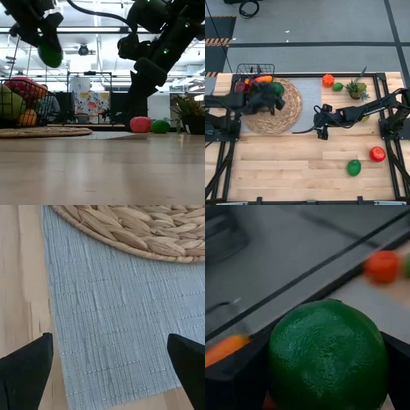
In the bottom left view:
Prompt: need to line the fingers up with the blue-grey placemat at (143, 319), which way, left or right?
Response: right

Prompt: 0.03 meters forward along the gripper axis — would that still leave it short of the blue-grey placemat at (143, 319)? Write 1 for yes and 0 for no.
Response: 1

